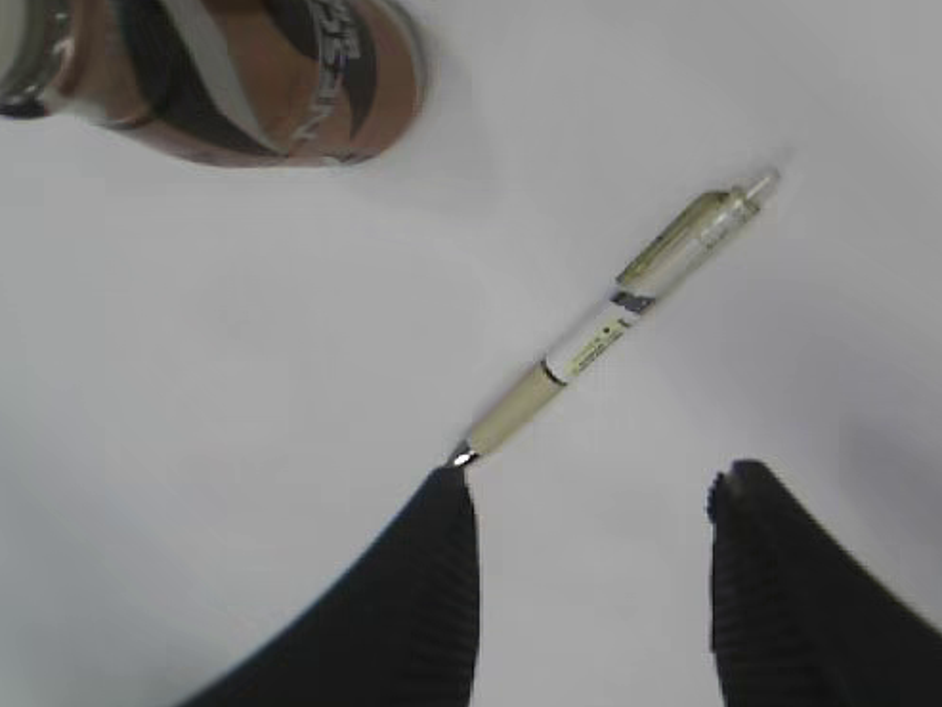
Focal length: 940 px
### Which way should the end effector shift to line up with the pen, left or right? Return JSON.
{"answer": "right"}

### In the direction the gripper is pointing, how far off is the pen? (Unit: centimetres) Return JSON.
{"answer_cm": 16.6}

